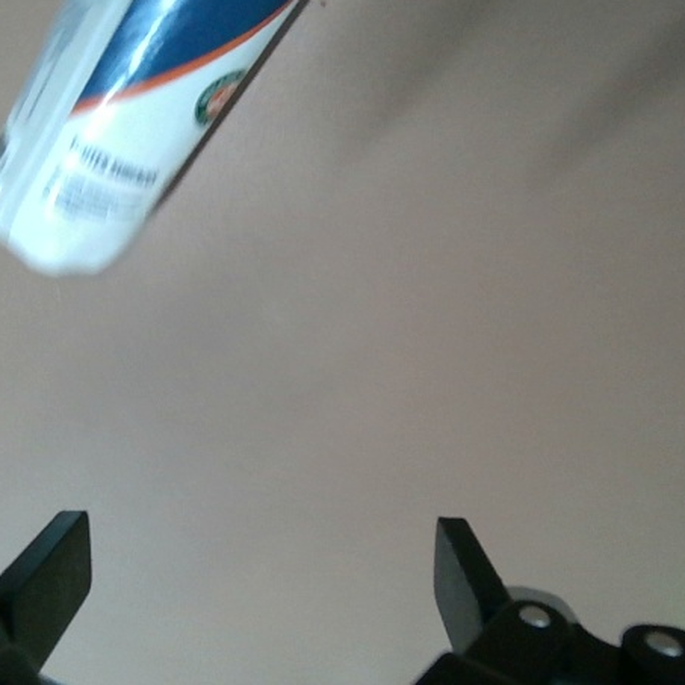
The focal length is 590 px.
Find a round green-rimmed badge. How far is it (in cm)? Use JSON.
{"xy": [213, 99], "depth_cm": 23.9}
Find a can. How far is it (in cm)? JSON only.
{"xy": [156, 41], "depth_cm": 21.0}
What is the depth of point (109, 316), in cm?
37.7
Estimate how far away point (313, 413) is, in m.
0.40
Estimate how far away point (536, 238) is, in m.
0.31
